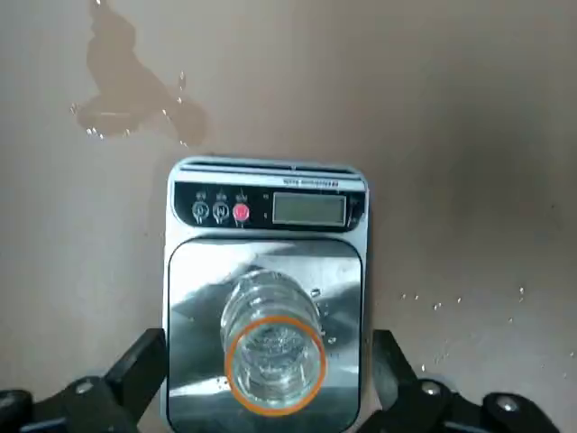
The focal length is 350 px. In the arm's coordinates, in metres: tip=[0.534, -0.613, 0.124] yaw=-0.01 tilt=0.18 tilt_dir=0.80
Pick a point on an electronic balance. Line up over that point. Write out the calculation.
Electronic balance: pixel (268, 217)
Spot straight below the gripper: (268, 318)
Gap right in the image ≈ 0.003 m
Gap up in the image ≈ 0.053 m
Image right, in the arm's axes = (cos(yaw), sin(yaw)) = (cos(-0.01), sin(-0.01)) = (1.000, -0.010)
Image up, in the arm's axes = (-sin(yaw), cos(yaw)) = (0.010, 1.000)
Move = gap right × image right + gap up × image up = 0.003 × (1.000, -0.010) + 0.053 × (0.010, 1.000) = (0.004, 0.053) m
New position = tip + move = (0.534, -0.613) + (0.004, 0.053) = (0.538, -0.560) m
Length of the move = √(0.004² + 0.053²) = 0.053 m
Lined up before the move (within 0.02 m)? 0.053 ≥ 0.02, so no
